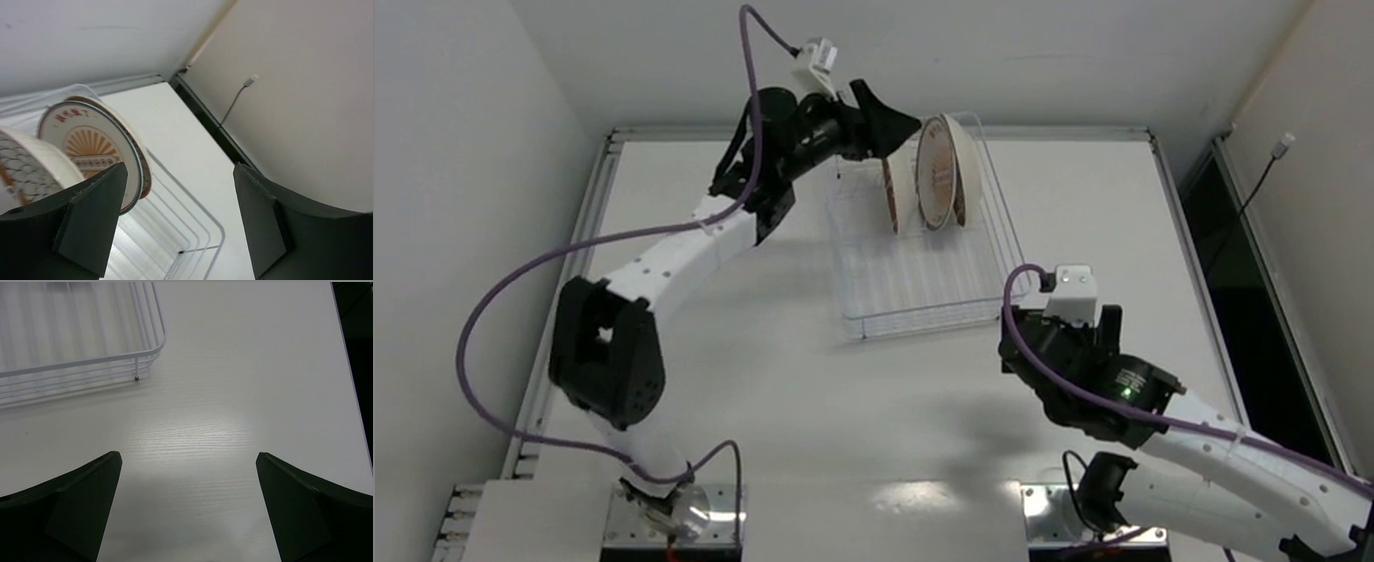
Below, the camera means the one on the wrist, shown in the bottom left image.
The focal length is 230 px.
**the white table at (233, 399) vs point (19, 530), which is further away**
The white table at (233, 399)

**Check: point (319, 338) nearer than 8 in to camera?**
No

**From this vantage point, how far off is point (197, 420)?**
330 mm

